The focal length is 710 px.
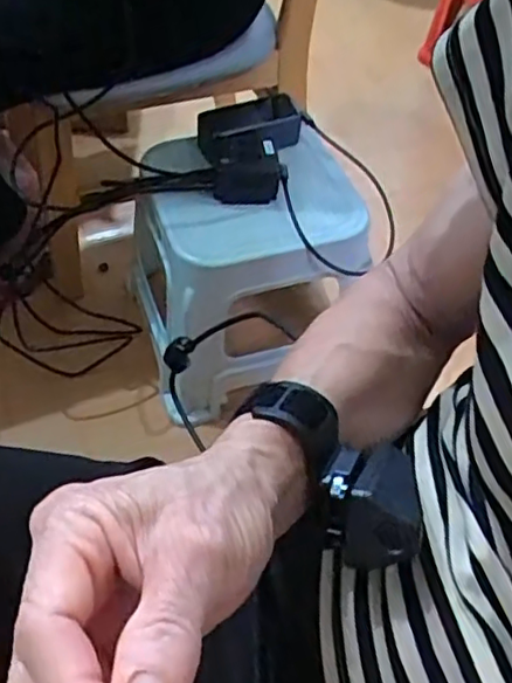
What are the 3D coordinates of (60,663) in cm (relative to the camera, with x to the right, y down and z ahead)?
(-5.4, 8.8, 19.4)

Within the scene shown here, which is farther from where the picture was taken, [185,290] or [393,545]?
[185,290]

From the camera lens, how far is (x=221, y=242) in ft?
2.72

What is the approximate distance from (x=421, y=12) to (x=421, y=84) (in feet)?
1.60

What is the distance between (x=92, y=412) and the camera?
980 millimetres

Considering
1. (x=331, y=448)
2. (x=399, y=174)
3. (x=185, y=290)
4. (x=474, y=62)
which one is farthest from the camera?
(x=399, y=174)

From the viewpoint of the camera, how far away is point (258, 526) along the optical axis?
0.812 ft

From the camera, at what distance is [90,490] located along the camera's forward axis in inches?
9.40

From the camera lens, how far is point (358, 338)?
1.214 feet

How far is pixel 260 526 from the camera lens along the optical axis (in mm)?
248

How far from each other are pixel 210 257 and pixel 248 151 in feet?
0.52

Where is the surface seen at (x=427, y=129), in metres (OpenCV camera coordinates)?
(0.362, -0.449, 1.506)

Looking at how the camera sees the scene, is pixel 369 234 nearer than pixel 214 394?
Yes

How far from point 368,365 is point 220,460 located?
0.401ft

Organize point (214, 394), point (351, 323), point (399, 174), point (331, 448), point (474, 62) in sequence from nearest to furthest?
point (474, 62), point (331, 448), point (351, 323), point (214, 394), point (399, 174)

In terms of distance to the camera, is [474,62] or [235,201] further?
[235,201]

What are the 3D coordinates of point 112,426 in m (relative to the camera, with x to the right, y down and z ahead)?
(-0.198, 0.117, 0.975)

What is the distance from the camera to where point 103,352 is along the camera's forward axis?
100.9 centimetres

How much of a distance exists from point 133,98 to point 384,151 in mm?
775

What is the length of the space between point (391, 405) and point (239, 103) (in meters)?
0.70

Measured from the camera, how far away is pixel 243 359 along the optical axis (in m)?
0.91

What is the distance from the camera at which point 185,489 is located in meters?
0.24

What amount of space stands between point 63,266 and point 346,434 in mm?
807
